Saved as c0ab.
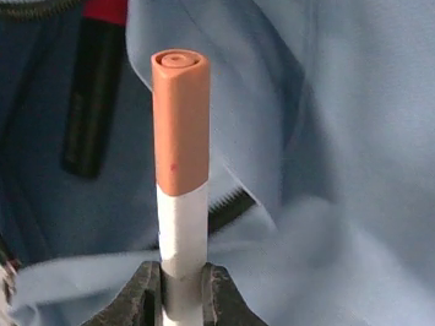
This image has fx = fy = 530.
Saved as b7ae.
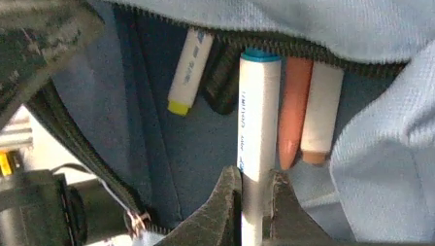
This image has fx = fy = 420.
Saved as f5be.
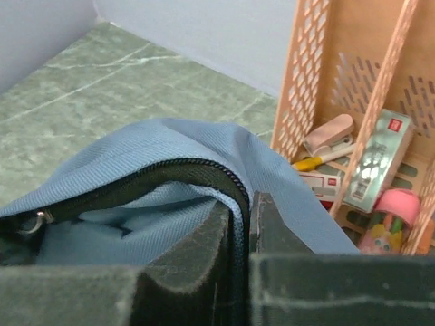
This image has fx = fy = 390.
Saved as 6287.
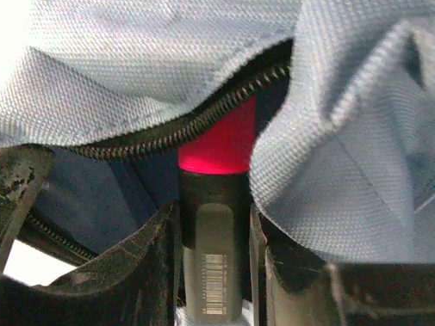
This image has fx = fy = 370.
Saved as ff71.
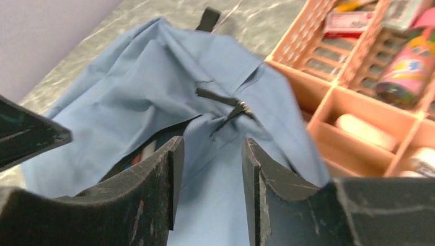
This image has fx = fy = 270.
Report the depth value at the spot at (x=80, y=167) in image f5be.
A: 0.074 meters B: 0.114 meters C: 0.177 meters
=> C
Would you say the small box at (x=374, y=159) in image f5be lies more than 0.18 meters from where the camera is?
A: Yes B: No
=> A
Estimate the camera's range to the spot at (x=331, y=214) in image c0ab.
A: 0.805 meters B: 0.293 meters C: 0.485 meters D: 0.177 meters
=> D
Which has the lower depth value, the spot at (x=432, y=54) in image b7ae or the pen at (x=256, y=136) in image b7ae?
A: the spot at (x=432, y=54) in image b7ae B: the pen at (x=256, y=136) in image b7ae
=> A
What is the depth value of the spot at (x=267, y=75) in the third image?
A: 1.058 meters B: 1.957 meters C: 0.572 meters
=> C
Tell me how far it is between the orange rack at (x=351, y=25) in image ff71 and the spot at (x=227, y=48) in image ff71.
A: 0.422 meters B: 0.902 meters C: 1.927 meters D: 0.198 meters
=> D
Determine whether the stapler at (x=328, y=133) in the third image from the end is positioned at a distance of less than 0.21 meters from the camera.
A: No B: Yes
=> A
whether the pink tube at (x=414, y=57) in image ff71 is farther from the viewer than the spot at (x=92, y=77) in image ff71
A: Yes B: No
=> B
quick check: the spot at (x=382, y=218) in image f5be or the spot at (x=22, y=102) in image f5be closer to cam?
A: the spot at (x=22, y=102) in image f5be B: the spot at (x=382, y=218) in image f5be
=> B
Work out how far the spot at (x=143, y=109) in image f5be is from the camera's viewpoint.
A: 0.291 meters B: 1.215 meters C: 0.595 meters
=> C
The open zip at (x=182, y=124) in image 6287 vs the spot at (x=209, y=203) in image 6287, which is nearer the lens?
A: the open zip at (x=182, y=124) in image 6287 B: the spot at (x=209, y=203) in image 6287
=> A
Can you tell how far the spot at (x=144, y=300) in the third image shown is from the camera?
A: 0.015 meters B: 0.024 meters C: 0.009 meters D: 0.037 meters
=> D
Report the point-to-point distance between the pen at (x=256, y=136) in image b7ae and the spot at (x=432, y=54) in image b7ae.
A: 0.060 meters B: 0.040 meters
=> A
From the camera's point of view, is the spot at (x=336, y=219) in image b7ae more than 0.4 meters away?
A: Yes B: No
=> B
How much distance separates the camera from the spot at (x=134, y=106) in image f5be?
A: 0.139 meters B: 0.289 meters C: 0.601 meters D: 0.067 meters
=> C
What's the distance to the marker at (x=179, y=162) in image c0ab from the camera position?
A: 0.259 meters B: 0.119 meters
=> B
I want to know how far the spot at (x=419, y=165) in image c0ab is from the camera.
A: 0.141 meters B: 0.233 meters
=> A
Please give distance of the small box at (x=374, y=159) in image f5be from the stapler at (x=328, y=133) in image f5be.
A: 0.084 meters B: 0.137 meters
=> A
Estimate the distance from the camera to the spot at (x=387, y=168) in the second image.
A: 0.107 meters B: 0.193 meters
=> A
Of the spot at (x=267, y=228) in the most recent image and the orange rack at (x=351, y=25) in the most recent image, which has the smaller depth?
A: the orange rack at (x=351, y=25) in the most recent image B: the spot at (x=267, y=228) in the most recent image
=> B
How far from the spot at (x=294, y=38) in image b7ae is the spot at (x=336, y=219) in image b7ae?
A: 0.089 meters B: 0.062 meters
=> A
